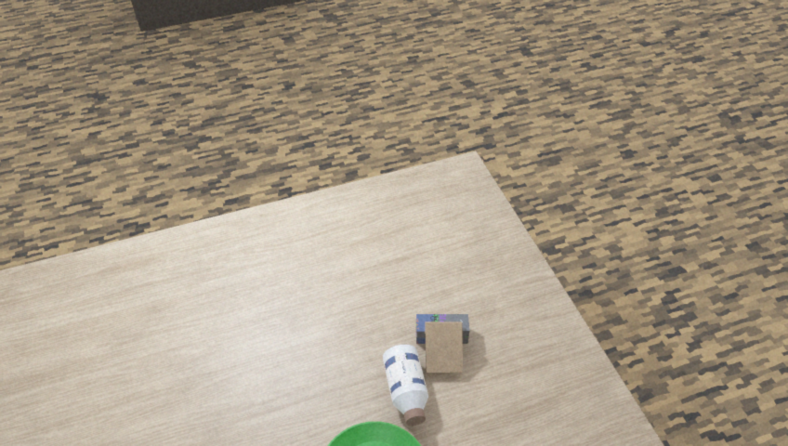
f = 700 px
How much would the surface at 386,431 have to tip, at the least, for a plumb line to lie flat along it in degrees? 60 deg
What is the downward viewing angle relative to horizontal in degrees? 48 deg
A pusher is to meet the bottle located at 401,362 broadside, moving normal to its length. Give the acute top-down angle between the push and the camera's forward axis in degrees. 79 deg
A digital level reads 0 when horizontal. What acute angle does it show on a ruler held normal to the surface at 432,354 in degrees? 53 deg
